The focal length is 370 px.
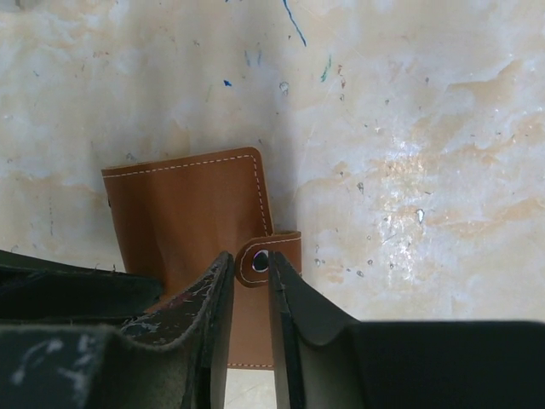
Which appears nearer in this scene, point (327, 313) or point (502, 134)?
point (327, 313)

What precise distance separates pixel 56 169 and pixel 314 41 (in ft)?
0.466

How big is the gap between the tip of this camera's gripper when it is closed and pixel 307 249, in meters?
0.041

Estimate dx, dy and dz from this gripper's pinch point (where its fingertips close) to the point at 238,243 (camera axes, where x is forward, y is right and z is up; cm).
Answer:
(2.3, -0.8, 0.3)

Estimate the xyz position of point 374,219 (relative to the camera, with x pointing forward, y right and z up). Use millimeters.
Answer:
(174, 48, -7)

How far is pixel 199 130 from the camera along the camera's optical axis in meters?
0.173

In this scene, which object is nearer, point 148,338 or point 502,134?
point 148,338

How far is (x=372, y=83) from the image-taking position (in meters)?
0.161

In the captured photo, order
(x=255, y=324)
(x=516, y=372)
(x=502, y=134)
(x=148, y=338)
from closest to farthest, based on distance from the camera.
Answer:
(x=516, y=372) < (x=148, y=338) < (x=502, y=134) < (x=255, y=324)

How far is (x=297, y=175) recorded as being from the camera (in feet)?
0.568

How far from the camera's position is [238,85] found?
167mm

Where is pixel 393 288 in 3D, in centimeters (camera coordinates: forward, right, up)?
(18.1, 5.9, -4.1)

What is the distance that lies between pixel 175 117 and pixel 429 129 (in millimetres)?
115

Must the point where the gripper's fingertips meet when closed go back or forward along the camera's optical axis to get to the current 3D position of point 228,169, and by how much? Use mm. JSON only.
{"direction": "forward", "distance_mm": 19}

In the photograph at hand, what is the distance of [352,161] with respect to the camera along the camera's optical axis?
0.169m

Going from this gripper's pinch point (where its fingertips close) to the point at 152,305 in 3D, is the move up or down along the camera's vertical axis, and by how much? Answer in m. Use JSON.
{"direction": "down", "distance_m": 0.028}

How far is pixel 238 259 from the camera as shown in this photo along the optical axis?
16.3 cm

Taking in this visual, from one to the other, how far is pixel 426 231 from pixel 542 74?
79 millimetres

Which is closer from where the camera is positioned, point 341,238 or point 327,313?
point 327,313

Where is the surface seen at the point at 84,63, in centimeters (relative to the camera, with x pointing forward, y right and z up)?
(17.1, -8.9, 6.7)

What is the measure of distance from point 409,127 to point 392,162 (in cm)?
1.6

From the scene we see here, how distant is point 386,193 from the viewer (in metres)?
0.171

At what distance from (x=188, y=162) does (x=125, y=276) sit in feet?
0.193

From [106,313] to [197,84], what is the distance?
0.110 metres

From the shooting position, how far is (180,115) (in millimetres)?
172

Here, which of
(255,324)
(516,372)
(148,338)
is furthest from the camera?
(255,324)

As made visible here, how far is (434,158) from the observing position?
0.542 feet
